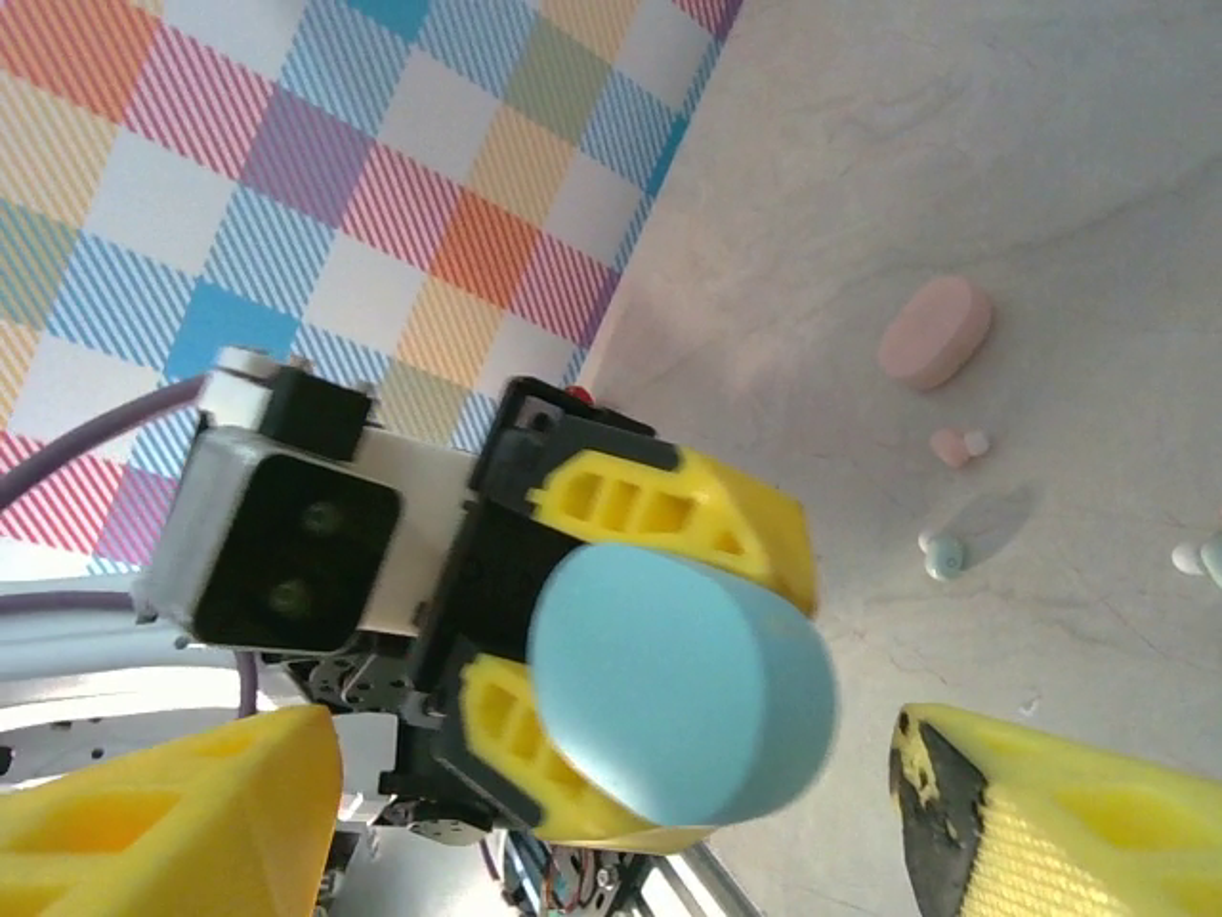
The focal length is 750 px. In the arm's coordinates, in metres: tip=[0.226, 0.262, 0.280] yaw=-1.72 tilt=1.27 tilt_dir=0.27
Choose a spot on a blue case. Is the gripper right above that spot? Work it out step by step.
Blue case: pixel (678, 684)
Going straight down, the gripper lands at: (767, 773)
Error right in the image: about -0.010 m
Error up in the image: about 0.014 m
Image right, in the arm's axes = (cos(yaw), sin(yaw)) = (cos(-1.72), sin(-1.72)) = (-0.149, -0.989)
Image up, in the arm's axes = (-sin(yaw), cos(yaw)) = (0.989, -0.149)
Move = error right * image right + error up * image up = -0.010 * (-0.149, -0.989) + 0.014 * (0.989, -0.149) = (0.015, 0.008) m
Target = tip + move = (0.226, 0.262) + (0.015, 0.008) = (0.241, 0.270) m
Length of the move = sqrt(0.015^2 + 0.008^2) = 0.017 m
Lined up (within 0.02 m)? 0.017 < 0.02, so yes
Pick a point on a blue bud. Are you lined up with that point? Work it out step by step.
Blue bud: pixel (940, 554)
Going straight down, the gripper lands at: (767, 773)
Error right in the image: about -0.078 m, ignoring height (the point only appears right of the landing spot because of the viewpoint)
Error up in the image: about 0.138 m
Image right, in the arm's axes = (cos(yaw), sin(yaw)) = (cos(-1.72), sin(-1.72)) = (-0.149, -0.989)
Image up, in the arm's axes = (-sin(yaw), cos(yaw)) = (0.989, -0.149)
Move = error right * image right + error up * image up = -0.078 * (-0.149, -0.989) + 0.138 * (0.989, -0.149) = (0.148, 0.057) m
Target = tip + move = (0.226, 0.262) + (0.148, 0.057) = (0.374, 0.319) m
Length of the move = sqrt(0.148^2 + 0.057^2) = 0.159 m
Lined up (within 0.02 m)? 0.159 >= 0.02, so no
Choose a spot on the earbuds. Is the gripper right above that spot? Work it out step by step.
Earbuds: pixel (953, 446)
Going straight down, the gripper lands at: (767, 773)
Error right in the image: about -0.057 m, ignoring height (the point only appears right of the landing spot because of the viewpoint)
Error up in the image: about 0.188 m
Image right, in the arm's axes = (cos(yaw), sin(yaw)) = (cos(-1.72), sin(-1.72)) = (-0.149, -0.989)
Image up, in the arm's axes = (-sin(yaw), cos(yaw)) = (0.989, -0.149)
Move = error right * image right + error up * image up = -0.057 * (-0.149, -0.989) + 0.188 * (0.989, -0.149) = (0.194, 0.028) m
Target = tip + move = (0.226, 0.262) + (0.194, 0.028) = (0.420, 0.290) m
Length of the move = sqrt(0.194^2 + 0.028^2) = 0.196 m
Lined up (within 0.02 m)? 0.196 >= 0.02, so no
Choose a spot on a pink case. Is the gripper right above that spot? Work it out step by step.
Pink case: pixel (936, 331)
Going straight down, the gripper lands at: (767, 773)
Error right in the image: about -0.040 m, ignoring height (the point only appears right of the landing spot because of the viewpoint)
Error up in the image: about 0.244 m
Image right, in the arm's axes = (cos(yaw), sin(yaw)) = (cos(-1.72), sin(-1.72)) = (-0.149, -0.989)
Image up, in the arm's axes = (-sin(yaw), cos(yaw)) = (0.989, -0.149)
Move = error right * image right + error up * image up = -0.040 * (-0.149, -0.989) + 0.244 * (0.989, -0.149) = (0.247, 0.003) m
Target = tip + move = (0.226, 0.262) + (0.247, 0.003) = (0.473, 0.265) m
Length of the move = sqrt(0.247^2 + 0.003^2) = 0.247 m
Lined up (within 0.02 m)? 0.247 >= 0.02, so no
